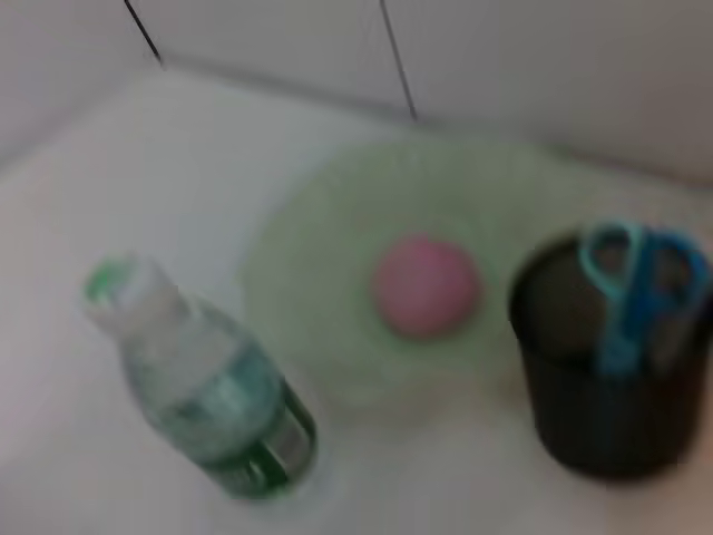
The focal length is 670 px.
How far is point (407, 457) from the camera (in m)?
0.366
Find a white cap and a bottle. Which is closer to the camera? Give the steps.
White cap: pixel (129, 294), depth ≈ 25.3 cm
Bottle: pixel (206, 387), depth ≈ 28.5 cm
Compare the depths: 25.3 < 28.5
Closer to the camera: white cap
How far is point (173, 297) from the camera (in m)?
0.272
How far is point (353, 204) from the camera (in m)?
0.477
